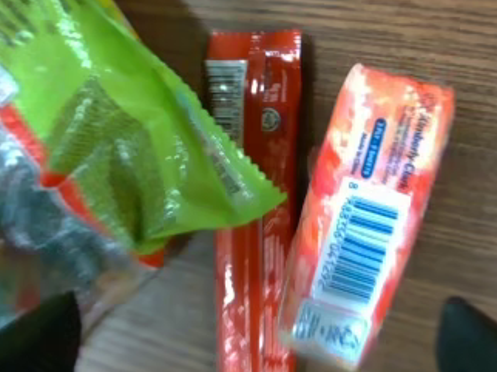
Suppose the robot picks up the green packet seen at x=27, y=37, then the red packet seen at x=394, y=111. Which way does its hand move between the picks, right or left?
right
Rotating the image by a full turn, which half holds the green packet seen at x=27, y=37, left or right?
left
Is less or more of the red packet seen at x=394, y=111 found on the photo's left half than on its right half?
less
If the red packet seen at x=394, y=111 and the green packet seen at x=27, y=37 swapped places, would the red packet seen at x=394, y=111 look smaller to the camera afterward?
yes
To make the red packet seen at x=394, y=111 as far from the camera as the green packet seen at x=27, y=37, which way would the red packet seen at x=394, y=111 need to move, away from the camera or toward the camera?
away from the camera
